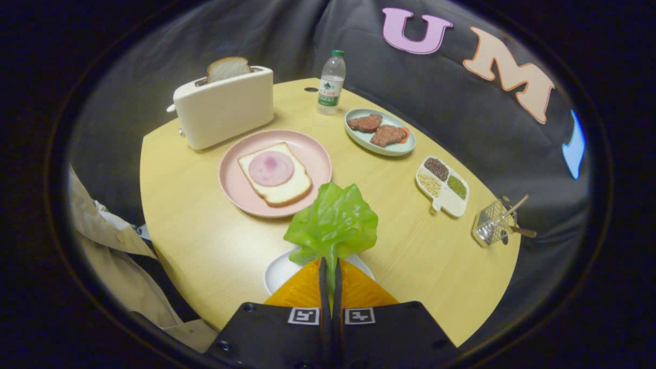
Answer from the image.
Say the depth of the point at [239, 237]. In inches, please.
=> 9.6
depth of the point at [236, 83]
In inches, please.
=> 10.0
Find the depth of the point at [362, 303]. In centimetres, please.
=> 7.4
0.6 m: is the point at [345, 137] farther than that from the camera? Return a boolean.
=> false
